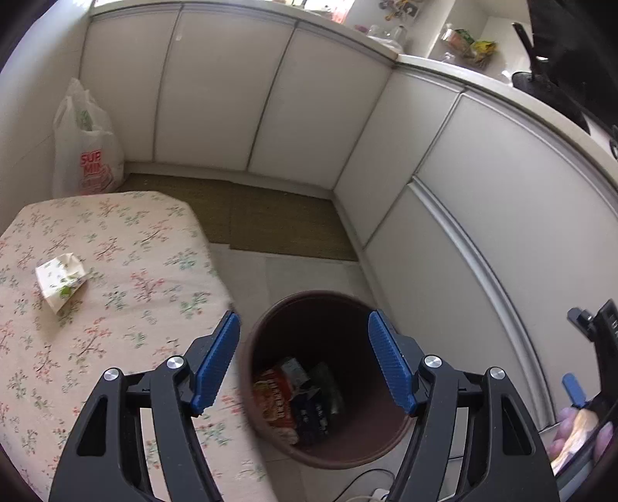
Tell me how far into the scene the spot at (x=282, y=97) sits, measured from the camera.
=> The spot at (x=282, y=97) sits about 71.6 cm away.
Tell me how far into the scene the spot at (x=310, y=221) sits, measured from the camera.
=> The spot at (x=310, y=221) sits about 98.2 cm away.
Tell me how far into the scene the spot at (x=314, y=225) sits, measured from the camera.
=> The spot at (x=314, y=225) sits about 97.6 cm away.
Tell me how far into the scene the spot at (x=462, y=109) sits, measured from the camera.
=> The spot at (x=462, y=109) sits about 42.9 cm away.
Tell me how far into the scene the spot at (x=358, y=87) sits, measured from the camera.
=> The spot at (x=358, y=87) sits about 72.3 cm away.
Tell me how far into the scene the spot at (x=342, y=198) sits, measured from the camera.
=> The spot at (x=342, y=198) sits about 99.7 cm away.
